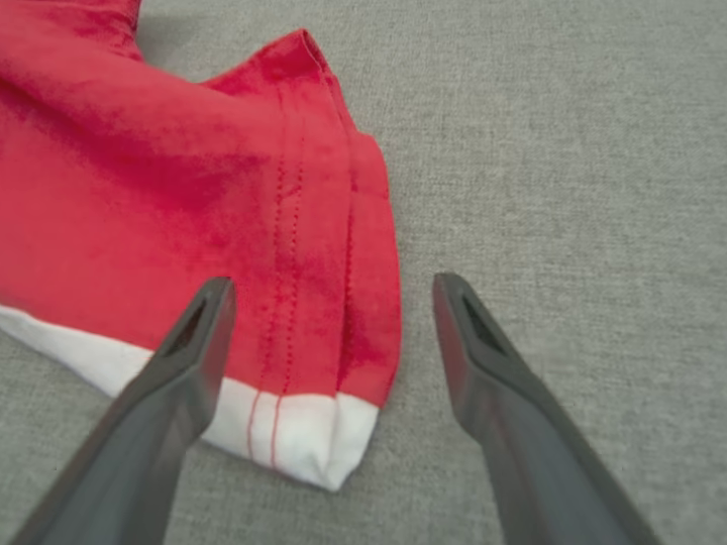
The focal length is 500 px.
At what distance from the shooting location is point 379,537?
99 mm

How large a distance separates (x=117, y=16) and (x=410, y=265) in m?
0.153

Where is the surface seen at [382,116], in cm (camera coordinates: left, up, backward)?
(-0.6, 5.4, -17.1)

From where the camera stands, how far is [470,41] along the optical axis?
7.72 inches

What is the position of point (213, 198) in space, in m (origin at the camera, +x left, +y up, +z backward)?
(0.042, 0.021, -0.134)

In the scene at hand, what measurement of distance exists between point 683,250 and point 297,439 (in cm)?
10.6

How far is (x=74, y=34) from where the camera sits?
0.541 ft

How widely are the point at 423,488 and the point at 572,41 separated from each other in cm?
17.2

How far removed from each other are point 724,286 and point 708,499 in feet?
0.168

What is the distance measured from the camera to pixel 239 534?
0.101 meters

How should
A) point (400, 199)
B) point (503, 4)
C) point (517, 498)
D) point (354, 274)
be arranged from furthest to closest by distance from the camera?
point (503, 4), point (400, 199), point (354, 274), point (517, 498)

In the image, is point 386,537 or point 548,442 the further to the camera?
point 386,537

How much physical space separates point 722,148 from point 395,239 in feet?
0.340

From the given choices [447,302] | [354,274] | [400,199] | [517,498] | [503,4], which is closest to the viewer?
[517,498]

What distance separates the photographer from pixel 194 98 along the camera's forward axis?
0.451ft

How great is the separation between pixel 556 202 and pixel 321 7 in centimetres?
15.6

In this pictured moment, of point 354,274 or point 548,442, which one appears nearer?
point 548,442

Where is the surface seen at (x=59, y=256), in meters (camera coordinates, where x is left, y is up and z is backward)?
(0.087, 0.004, -0.134)

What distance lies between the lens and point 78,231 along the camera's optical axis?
139 millimetres

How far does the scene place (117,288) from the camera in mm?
129

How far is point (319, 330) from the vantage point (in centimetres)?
11.3

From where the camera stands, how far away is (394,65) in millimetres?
190

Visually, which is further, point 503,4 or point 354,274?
point 503,4
